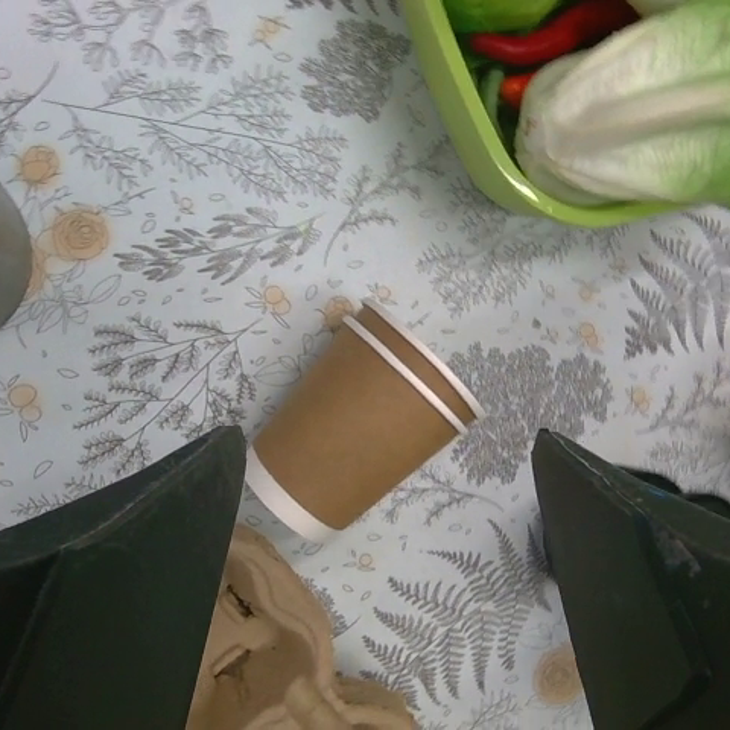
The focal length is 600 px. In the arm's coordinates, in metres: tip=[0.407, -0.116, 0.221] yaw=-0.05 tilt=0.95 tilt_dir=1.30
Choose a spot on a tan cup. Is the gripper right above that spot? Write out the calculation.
Tan cup: pixel (377, 406)
Where the gripper would land: (307, 418)
Gap right in the image ≈ 0.031 m
Gap up in the image ≈ 0.007 m
Image right, in the arm's axes = (cos(yaw), sin(yaw)) = (cos(-0.05), sin(-0.05)) = (0.999, -0.050)
Image up, in the arm's axes = (-sin(yaw), cos(yaw)) = (0.050, 0.999)
Move = gap right × image right + gap up × image up = 0.031 × (0.999, -0.050) + 0.007 × (0.050, 0.999) = (0.031, 0.005) m
New position = tip + move = (0.407, -0.116) + (0.031, 0.005) = (0.438, -0.111) m
Length of the move = √(0.031² + 0.005²) = 0.031 m
Lined up (within 0.02 m)? 0.031 ≥ 0.02, so no
